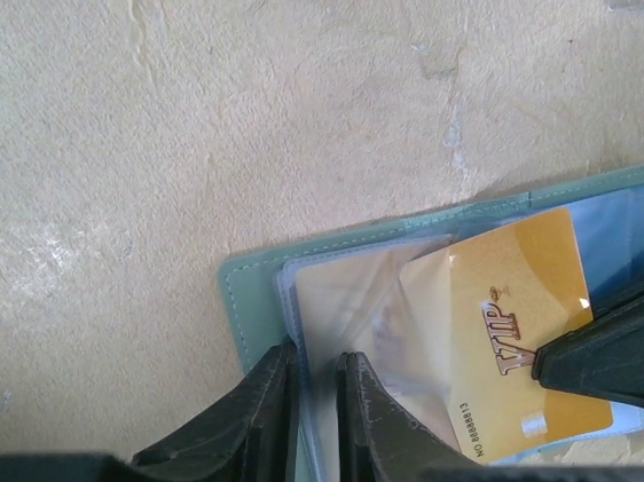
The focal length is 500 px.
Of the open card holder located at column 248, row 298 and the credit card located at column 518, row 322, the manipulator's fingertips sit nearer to the open card holder.
